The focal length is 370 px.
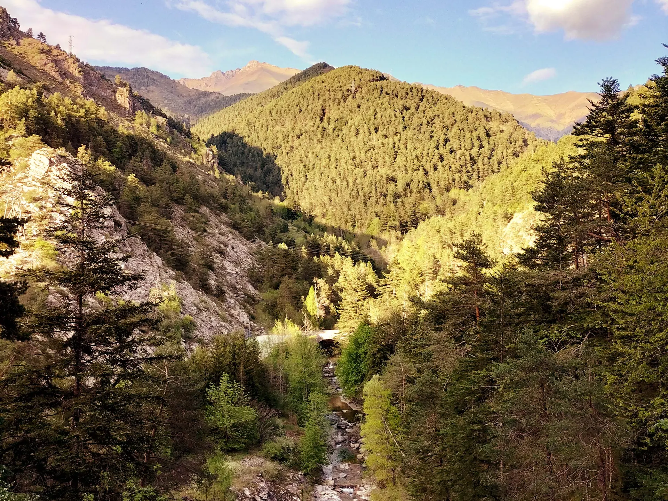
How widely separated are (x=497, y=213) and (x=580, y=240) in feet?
187

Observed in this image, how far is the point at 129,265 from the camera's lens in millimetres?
46844

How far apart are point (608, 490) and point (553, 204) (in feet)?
57.4

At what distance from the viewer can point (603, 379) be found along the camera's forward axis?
16812 millimetres

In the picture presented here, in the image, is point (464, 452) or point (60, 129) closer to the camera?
point (464, 452)

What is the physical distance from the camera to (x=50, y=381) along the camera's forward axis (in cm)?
1104

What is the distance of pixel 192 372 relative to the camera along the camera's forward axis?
31.3 metres

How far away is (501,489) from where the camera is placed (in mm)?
17141

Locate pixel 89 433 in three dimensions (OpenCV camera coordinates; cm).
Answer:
(-695, 522, 1066)

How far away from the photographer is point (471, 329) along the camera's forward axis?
21.8 meters

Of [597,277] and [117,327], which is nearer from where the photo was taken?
[117,327]

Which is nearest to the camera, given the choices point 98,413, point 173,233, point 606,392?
point 98,413

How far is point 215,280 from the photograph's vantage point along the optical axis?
62.9 meters

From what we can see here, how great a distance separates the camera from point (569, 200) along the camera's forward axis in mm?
22406

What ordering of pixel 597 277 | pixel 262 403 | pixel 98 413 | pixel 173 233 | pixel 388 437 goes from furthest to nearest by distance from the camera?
pixel 173 233 > pixel 262 403 > pixel 388 437 > pixel 597 277 > pixel 98 413

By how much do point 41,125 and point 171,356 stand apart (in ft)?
201

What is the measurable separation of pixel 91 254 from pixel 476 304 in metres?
19.5

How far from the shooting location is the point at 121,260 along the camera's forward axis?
12.8 meters

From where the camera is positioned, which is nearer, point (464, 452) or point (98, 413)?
point (98, 413)

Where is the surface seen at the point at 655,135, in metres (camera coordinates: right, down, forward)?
(18.38, -6.58, 21.42)

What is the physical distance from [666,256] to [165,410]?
25.8m

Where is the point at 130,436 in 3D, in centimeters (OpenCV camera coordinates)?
(-614, 561, 1132)

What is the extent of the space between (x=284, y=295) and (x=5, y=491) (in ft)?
198
